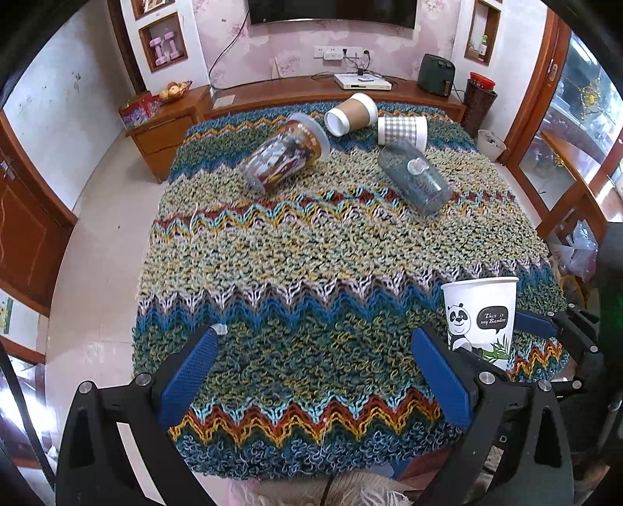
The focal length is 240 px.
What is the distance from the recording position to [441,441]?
6.71 inches

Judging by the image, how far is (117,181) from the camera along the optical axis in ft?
4.643

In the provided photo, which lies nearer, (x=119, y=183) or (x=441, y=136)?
(x=441, y=136)

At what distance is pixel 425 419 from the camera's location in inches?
7.43

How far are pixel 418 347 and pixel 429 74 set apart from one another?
181.0cm

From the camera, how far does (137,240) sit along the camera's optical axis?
111.6 cm

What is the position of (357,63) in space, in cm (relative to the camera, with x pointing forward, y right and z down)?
(123.8, 31.5, -138.4)

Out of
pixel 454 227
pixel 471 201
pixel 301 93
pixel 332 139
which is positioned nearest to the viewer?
pixel 454 227

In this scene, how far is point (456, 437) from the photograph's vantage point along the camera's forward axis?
17.0 cm

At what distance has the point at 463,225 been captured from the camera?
0.301 meters

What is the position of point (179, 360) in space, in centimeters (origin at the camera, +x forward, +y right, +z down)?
(7.8, -5.3, 4.0)

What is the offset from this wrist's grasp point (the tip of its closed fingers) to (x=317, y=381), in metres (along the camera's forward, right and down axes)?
(0.086, 0.005, 0.085)

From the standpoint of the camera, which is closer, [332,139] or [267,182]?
[267,182]

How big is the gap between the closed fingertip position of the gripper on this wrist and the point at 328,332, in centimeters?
11.9

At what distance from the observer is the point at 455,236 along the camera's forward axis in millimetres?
293

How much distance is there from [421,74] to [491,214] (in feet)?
5.186

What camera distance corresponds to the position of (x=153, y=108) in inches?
37.14

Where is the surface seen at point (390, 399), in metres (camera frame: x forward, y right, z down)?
(0.204, 0.079, 0.141)

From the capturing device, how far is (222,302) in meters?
0.260

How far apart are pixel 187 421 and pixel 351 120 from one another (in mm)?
501

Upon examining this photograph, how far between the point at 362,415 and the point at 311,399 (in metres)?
0.054

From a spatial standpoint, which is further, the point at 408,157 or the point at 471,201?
the point at 471,201

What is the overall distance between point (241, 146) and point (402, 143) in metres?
0.287

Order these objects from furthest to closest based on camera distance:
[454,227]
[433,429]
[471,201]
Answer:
[471,201] → [454,227] → [433,429]

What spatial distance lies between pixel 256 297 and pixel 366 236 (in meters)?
0.151

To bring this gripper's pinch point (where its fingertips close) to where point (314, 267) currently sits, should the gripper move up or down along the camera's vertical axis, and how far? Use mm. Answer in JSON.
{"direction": "up", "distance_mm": 27}

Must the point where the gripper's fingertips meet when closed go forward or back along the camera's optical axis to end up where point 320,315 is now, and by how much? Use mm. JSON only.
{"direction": "forward", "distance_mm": 120}
